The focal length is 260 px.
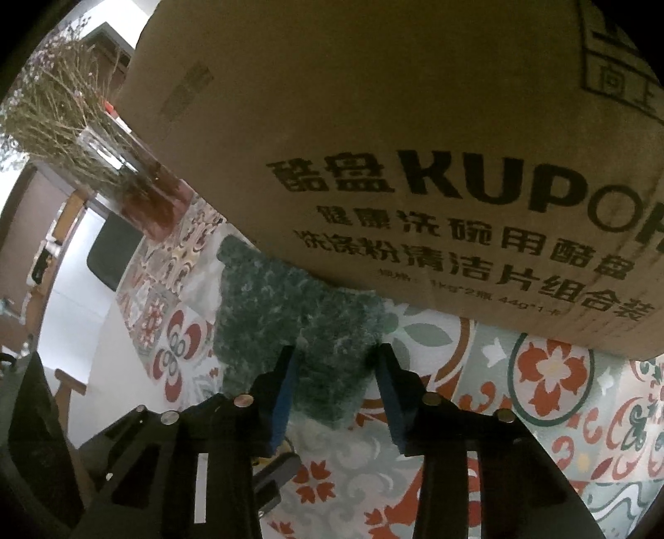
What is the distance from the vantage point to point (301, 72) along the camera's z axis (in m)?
0.03

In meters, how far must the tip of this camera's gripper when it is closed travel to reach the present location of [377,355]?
0.03

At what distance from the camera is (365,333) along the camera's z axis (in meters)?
0.11

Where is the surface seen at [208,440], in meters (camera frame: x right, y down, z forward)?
(-0.037, 0.045, 0.057)

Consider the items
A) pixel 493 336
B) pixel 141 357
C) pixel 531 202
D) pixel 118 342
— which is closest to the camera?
pixel 531 202

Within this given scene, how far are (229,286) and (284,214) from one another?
0.08 meters

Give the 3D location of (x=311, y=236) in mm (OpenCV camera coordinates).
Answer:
(-9, -19, 97)

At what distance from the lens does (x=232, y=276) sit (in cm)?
14.7

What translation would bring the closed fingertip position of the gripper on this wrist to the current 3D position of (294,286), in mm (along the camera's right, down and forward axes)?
(-23, -36, 4)

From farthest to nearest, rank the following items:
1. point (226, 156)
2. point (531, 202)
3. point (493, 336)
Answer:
1. point (493, 336)
2. point (226, 156)
3. point (531, 202)

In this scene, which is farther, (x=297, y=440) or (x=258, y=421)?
(x=297, y=440)

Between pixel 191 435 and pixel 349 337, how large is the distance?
0.07m

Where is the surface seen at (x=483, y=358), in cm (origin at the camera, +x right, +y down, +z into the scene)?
(6.9, 3.4, 10.2)

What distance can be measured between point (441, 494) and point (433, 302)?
0.260ft

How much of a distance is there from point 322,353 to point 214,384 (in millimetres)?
111

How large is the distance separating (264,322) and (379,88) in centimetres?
12.5

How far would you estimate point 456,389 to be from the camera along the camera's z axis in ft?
0.33

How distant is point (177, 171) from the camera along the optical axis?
0.285ft

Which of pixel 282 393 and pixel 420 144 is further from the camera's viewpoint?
pixel 282 393

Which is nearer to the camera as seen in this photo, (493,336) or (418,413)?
(418,413)

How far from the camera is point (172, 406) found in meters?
0.18

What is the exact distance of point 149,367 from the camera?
0.739ft

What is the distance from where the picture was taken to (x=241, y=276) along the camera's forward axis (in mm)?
143

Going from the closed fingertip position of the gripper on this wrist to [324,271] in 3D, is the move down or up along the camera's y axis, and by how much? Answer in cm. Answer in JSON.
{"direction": "up", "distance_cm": 4.4}

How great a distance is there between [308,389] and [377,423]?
0.125 ft

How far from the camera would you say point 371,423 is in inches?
4.41

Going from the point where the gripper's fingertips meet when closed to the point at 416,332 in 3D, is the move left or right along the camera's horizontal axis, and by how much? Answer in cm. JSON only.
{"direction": "right", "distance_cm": 3.9}
